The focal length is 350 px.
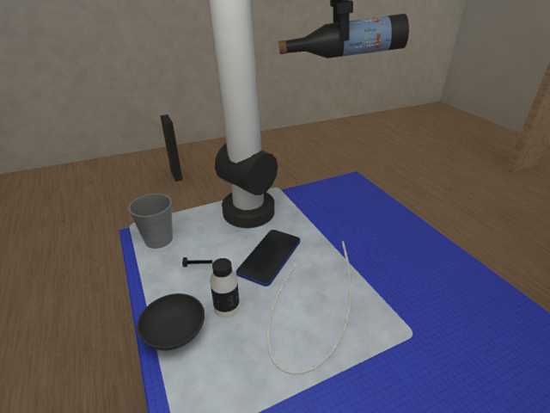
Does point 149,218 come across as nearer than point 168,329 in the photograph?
No

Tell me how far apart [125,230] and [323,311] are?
47.4 cm

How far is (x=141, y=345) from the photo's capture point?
0.549 metres

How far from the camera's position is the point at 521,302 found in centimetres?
61.5

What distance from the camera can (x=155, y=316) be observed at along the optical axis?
58.1 cm

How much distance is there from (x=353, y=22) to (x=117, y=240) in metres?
1.729

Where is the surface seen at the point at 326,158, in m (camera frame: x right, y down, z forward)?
(0.412, -0.385, 2.861)

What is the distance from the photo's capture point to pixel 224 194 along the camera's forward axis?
242.7 centimetres

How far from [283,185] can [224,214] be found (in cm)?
173.4

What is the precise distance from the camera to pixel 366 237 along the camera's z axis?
0.765 m

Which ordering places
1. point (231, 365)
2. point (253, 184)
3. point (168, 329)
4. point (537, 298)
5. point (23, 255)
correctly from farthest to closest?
1. point (23, 255)
2. point (537, 298)
3. point (253, 184)
4. point (168, 329)
5. point (231, 365)

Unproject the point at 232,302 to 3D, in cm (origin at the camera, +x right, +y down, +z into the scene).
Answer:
(-6.9, 15.5, 57.5)

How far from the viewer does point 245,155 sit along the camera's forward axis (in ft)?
2.338

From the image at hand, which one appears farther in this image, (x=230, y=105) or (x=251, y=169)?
(x=251, y=169)

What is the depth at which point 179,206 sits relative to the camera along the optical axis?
2.300 m

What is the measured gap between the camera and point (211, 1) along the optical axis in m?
0.562

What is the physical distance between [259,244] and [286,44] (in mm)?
486
